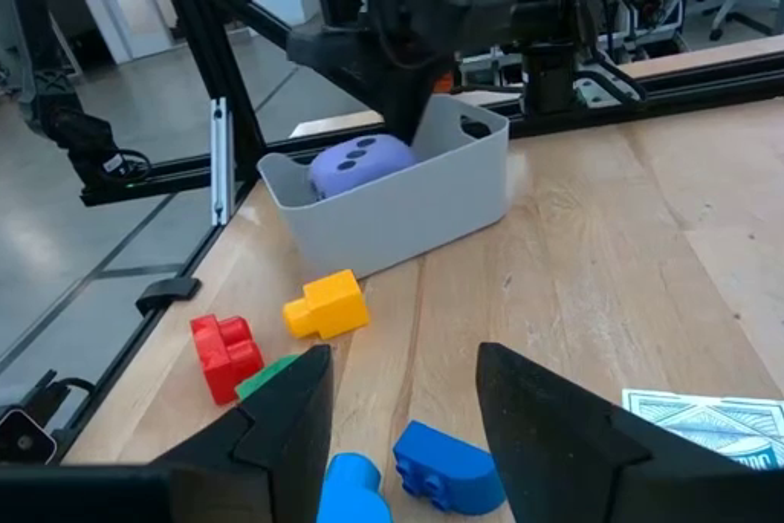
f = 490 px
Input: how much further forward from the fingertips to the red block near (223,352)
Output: Roughly 19.2 cm
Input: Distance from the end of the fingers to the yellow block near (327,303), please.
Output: Roughly 23.7 cm
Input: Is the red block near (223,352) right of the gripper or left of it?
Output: Left
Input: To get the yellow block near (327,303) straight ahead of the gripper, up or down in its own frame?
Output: Down
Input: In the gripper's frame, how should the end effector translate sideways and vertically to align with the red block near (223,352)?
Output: Left by 9.8 cm, then down by 10.5 cm
